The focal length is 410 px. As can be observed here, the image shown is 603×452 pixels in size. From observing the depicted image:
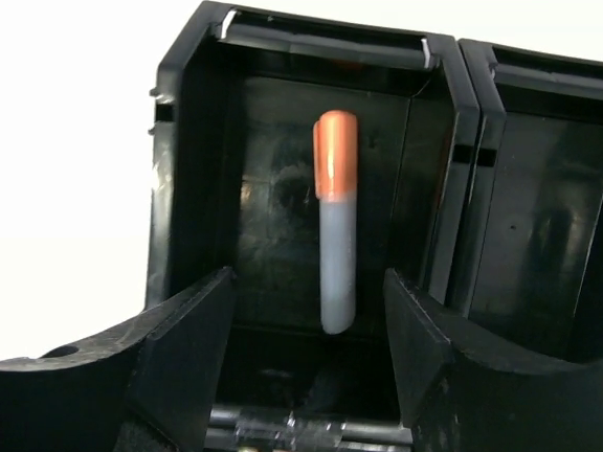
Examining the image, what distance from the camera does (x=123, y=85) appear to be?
22.6 centimetres

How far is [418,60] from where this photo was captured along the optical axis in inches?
7.01

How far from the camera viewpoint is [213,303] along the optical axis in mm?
124

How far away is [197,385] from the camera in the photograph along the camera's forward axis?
0.110 meters

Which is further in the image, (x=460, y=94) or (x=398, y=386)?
(x=460, y=94)

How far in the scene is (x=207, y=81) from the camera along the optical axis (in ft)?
0.594

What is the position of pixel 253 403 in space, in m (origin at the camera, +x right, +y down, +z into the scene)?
(-0.020, 0.076, 0.176)

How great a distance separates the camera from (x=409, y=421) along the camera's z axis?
4.10 inches

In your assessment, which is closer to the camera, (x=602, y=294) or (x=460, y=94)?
(x=460, y=94)

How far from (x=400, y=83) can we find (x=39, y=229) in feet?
0.707

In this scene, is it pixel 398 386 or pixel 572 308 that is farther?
pixel 572 308

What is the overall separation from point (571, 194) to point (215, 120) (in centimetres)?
20.2

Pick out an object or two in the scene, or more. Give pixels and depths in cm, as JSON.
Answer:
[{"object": "black tray", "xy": [325, 41], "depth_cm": 18.3}, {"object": "orange-capped stick", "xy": [336, 219], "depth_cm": 21.5}]

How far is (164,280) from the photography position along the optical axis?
16.3 centimetres

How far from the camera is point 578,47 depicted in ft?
0.711

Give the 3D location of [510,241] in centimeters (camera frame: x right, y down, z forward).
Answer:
(12.3, 0.9, 23.4)

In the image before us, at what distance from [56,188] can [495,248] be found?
10.01 inches

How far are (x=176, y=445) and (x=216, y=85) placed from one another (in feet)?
0.502
